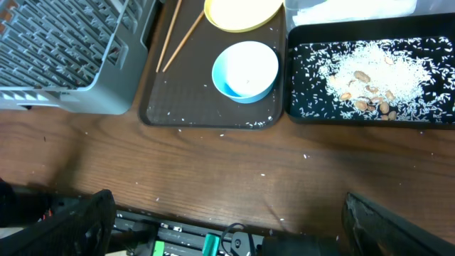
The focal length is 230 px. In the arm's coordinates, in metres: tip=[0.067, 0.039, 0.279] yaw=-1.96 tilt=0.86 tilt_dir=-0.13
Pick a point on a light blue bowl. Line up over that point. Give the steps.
Light blue bowl: at (245, 65)
Going straight down, the gripper lands at: (280, 220)
Offset right in the image ≈ -0.043 m
Offset up in the image ≈ 0.281 m
Image right, in the arm's axes = (cos(yaw), sin(yaw)) = (cos(-1.96), sin(-1.96)) = (-0.379, -0.925)
Image up, in the arm's axes = (-sin(yaw), cos(yaw)) = (0.925, -0.379)
Move = offset right · image right + offset up · image up = -0.043 · (-0.379, -0.925) + 0.281 · (0.925, -0.379) = (0.276, -0.067) m
New position = tip + move = (0.067, 0.039) + (0.276, -0.067) = (0.343, -0.028) m
Length of the move = √(0.276² + (-0.067)²) = 0.284 m
Lined up before the move (within 0.02 m)? 0.284 ≥ 0.02, so no
